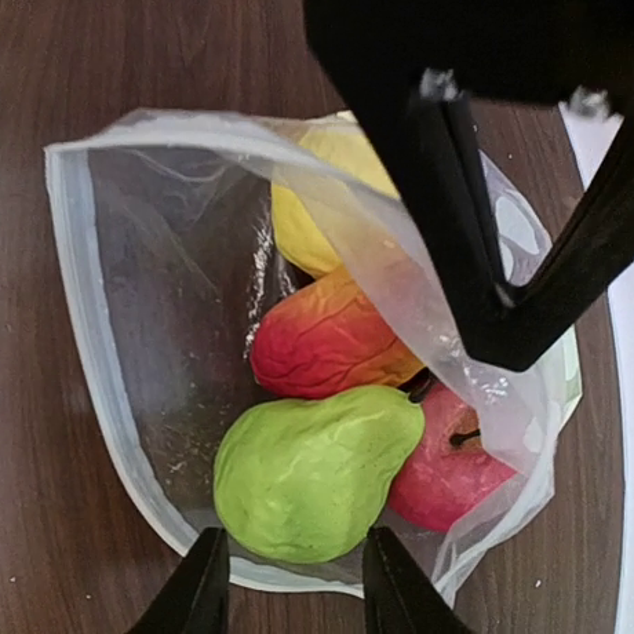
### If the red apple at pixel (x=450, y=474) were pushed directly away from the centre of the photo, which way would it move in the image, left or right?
right

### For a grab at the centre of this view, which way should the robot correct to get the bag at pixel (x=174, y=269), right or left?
left

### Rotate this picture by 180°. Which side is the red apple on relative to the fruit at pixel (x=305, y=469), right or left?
left

